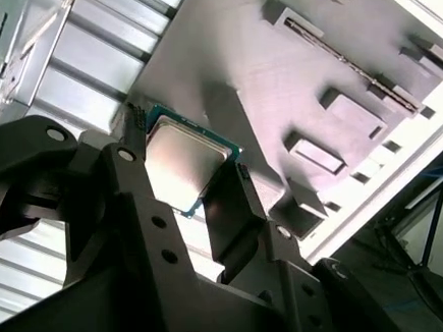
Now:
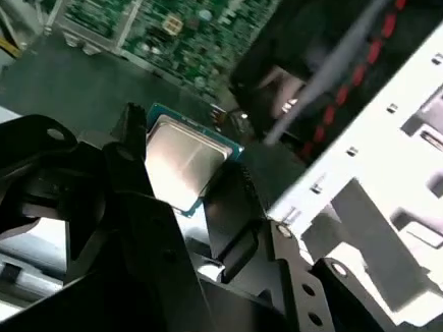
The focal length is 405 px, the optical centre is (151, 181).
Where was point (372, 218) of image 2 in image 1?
[233, 118]
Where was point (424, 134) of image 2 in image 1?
[291, 23]
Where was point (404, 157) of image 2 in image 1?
[283, 60]
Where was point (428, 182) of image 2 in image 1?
[315, 92]
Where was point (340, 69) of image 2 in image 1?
out of view
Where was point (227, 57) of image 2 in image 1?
out of view
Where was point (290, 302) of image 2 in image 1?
on the gripper
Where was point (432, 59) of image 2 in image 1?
out of view
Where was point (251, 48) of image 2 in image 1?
out of view
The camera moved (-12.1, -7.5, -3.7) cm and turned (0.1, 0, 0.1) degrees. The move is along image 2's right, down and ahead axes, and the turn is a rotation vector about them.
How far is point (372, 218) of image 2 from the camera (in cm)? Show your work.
Same point in image 1: (233, 118)
Lens distortion: small
With the camera's turn undone = (233, 118) rotated by (-0.1, 0, -0.1) degrees = (233, 119)
Disparity in x = 233 − 372 = -139 px
Pixels from centre = 233 − 151 = 82 px
Depth = (focal length × move right − pixels from centre × move ahead) ÷ disparity = (405 × (-12.1) − 82 × (-3.7)) ÷ (-139) = (-4900.5 − (-303.4)) ÷ (-139) = -4597.1 ÷ (-139) = 33.1 cm
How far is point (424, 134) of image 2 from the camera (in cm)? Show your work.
Same point in image 1: (291, 23)
Lens distortion: small
With the camera's turn undone = (291, 23) rotated by (-0.1, 0, -0.1) degrees = (291, 24)
Disparity in x = 291 − 424 = -133 px
Pixels from centre = 291 − 151 = 140 px
Depth = (focal length × move right − pixels from centre × move ahead) ÷ disparity = (405 × (-12.1) − 140 × (-3.7)) ÷ (-133) = (-4900.5 − (-518)) ÷ (-133) = -4382.5 ÷ (-133) = 33.0 cm
